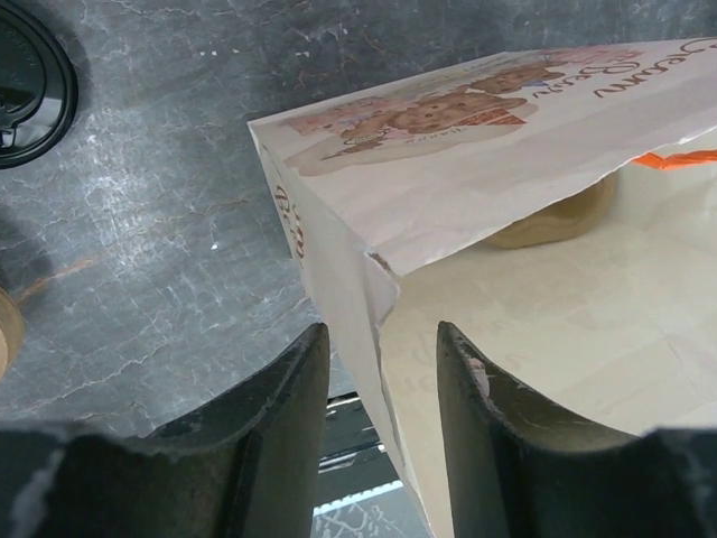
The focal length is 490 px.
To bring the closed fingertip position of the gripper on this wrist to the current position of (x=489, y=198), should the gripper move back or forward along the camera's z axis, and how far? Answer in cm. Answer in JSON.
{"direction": "back", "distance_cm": 2.7}

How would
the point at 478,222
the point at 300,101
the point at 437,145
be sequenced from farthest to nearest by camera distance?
the point at 300,101
the point at 437,145
the point at 478,222

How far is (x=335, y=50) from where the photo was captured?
340 mm

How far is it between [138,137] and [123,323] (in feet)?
0.45

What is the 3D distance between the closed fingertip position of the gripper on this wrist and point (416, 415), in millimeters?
79

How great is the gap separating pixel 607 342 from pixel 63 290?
348 mm

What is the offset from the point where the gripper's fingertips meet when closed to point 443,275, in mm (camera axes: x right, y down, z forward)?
(48, -15, 162)

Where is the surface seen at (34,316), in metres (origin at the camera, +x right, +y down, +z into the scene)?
(-0.224, 0.033, 0.347)

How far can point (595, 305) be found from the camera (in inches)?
10.12

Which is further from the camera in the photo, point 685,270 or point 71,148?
point 71,148

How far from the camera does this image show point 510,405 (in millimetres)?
82

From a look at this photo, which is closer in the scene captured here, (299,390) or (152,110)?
(299,390)

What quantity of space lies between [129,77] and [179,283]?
143mm

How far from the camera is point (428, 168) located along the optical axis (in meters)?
0.15

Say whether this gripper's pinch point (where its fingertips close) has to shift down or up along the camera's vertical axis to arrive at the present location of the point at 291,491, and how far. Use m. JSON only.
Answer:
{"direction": "down", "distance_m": 0.021}

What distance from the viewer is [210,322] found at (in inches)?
15.17

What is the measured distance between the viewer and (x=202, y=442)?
6.5cm

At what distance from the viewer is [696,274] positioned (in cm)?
24.8

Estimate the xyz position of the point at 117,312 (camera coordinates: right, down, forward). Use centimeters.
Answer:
(-17.5, 3.1, 36.3)

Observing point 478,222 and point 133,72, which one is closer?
point 478,222

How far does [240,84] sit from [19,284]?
0.20 metres

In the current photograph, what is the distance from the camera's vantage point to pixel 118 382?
1.251ft

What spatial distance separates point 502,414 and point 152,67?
1.050 ft

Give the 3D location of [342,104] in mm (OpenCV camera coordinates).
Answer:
(-11, -114, 338)

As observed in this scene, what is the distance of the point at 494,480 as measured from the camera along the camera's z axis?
0.218 feet

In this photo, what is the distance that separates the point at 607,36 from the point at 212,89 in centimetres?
32.4

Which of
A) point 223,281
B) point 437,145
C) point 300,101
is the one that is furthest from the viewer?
point 223,281
